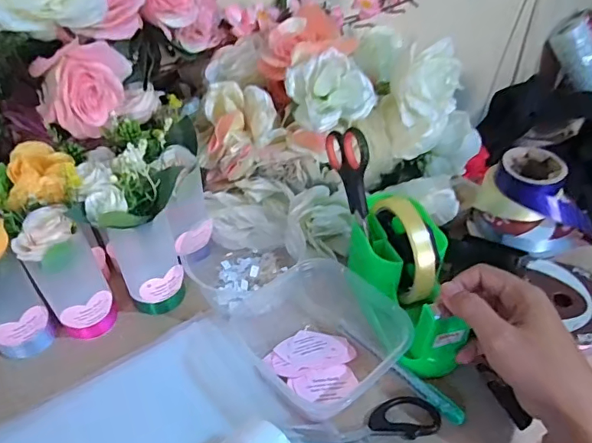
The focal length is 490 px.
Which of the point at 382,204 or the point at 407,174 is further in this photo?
the point at 407,174

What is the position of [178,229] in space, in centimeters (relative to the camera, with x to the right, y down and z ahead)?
(-10.9, 0.8, 45.0)

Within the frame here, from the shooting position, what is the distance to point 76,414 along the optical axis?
376 mm

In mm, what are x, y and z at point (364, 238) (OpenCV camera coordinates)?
(60, 15, 429)

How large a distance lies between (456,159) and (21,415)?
515 millimetres

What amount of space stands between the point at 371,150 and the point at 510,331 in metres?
0.27

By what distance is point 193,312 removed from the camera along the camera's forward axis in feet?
1.50

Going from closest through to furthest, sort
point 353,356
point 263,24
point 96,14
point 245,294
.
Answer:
point 96,14, point 353,356, point 245,294, point 263,24

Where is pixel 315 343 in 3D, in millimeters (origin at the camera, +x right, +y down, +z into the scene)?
(17, 107, 423)

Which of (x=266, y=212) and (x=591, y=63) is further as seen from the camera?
(x=591, y=63)

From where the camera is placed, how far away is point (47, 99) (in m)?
0.40

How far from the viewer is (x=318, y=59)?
1.571 feet

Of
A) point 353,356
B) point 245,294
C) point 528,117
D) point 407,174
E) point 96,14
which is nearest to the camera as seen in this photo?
point 96,14

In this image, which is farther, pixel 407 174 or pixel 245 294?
pixel 407 174

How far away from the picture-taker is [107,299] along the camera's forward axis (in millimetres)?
423

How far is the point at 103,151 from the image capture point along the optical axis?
1.438ft

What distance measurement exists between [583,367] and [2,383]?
0.45 metres

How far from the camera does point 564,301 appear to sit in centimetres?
45.0

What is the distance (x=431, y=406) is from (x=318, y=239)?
188mm

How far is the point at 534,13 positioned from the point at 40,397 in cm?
120.0

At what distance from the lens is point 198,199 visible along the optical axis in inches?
18.58

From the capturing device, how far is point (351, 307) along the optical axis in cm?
44.7

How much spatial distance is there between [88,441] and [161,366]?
8.0 cm
